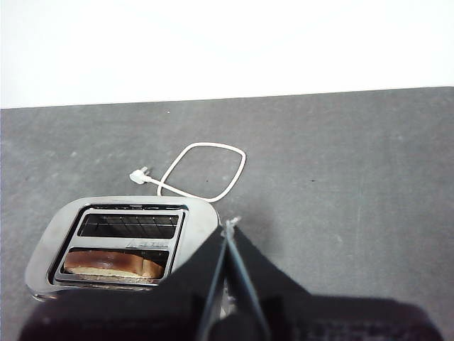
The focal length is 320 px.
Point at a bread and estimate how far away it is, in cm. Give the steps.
Pixel: (92, 262)
Endpoints: (65, 261), (162, 267)
Span in pixels = √((162 - 65)² + (267 - 261)²) = 97 px
True span ≈ 11.2 cm
Depth = focal length × true span / span in pixels = 320 × 11.2 / 97 = 36.9 cm
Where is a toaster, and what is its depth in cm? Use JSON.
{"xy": [161, 230], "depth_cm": 47.2}
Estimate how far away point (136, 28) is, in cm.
78.0
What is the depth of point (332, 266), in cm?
55.0
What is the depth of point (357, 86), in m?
0.812
